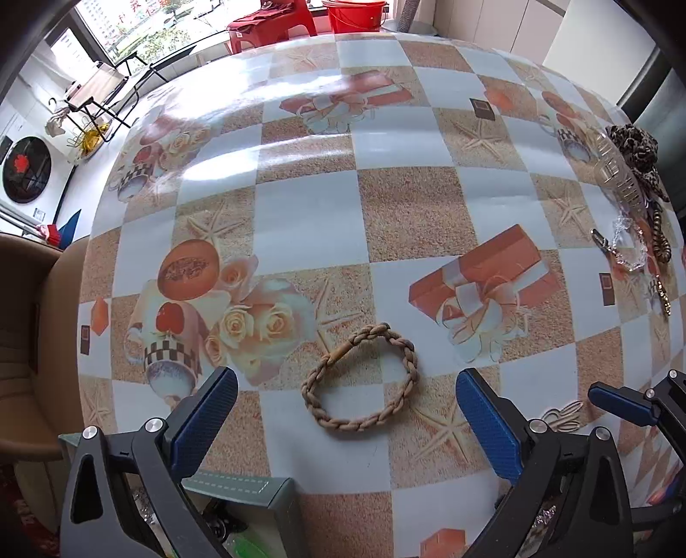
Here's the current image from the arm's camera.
> Guess how far the point at (495, 311) is from the lens. Give it in inches.
5.3 inches
> I'd like the distance from the camera to the glossy tablecloth at (309, 206). Give it in inches.
6.0 inches
> How far off is the point at (276, 155) from whoever took this picture (inches)?
6.4 inches
> How far would I have to move to get from the glossy tablecloth at (309, 206) to the point at (159, 281) in a straight line (inches)?
4.5 inches
> For this photo, is the point at (391, 259) or the point at (386, 75) closer to the camera?
the point at (391, 259)
> The point at (159, 281) — depth (inches)?
5.9 inches
> What is the depth value of the point at (163, 290) (inches)?
5.8 inches
> Give the depth of the point at (544, 139) relative to the camera. Give it in inches.
6.2 inches
